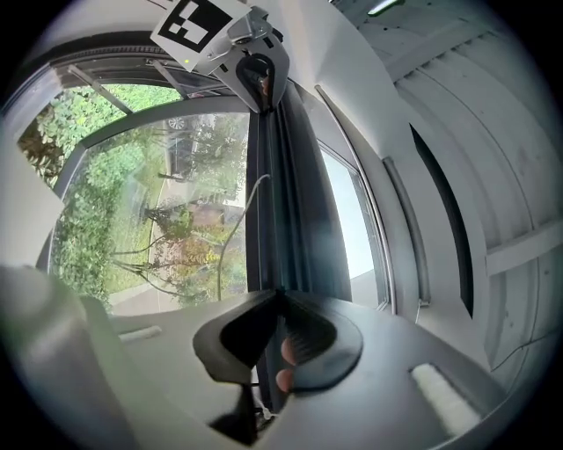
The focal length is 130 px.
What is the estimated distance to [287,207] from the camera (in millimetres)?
139

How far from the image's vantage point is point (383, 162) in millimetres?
580

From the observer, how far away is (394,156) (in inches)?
21.75

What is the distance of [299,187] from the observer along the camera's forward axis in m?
0.143

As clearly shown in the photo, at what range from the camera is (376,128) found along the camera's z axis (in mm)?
411

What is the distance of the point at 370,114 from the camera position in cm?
35.6

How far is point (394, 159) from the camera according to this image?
0.556m
